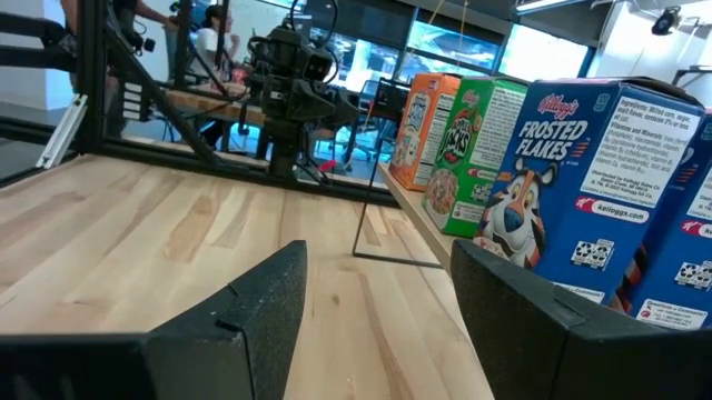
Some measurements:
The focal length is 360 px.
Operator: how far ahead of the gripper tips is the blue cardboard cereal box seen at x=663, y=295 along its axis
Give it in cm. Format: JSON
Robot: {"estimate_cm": 8.9}
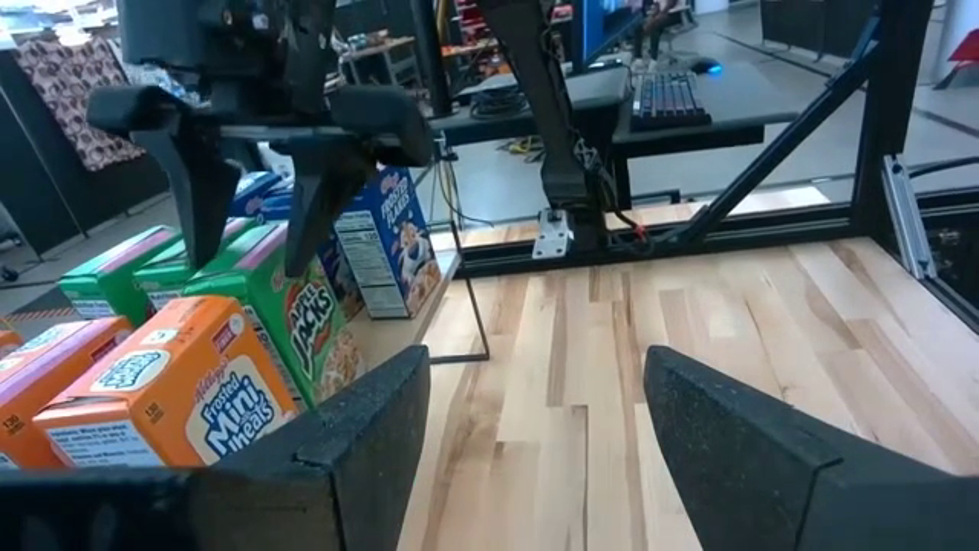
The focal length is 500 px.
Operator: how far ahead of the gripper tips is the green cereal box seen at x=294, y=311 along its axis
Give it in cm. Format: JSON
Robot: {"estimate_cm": 16.3}
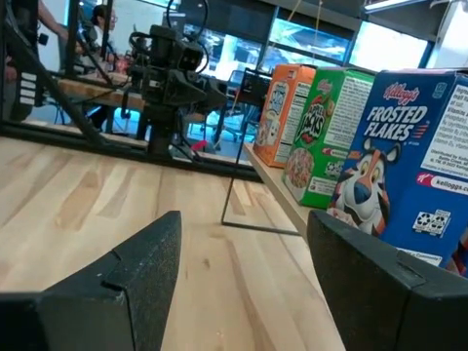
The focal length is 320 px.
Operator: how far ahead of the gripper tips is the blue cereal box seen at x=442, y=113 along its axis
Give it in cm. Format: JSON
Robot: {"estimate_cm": 8.7}
